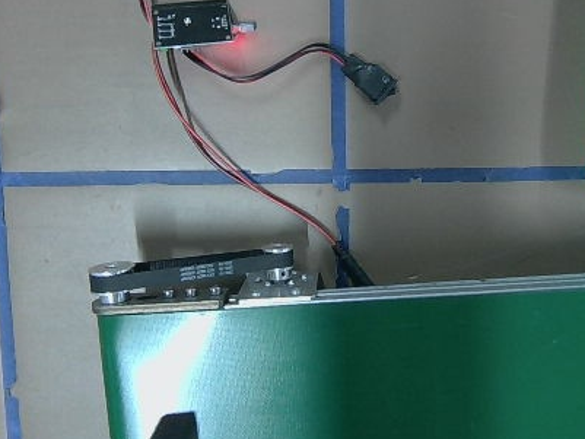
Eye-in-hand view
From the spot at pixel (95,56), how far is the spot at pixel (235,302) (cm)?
Approximately 19.8cm.

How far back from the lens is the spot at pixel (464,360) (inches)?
Roughly 16.2in from the viewpoint.

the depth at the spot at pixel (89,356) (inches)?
It's about 20.2in away.

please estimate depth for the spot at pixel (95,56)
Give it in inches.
Maybe 18.5in.

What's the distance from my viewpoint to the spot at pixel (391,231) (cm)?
48.0cm.

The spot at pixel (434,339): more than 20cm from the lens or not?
Yes.

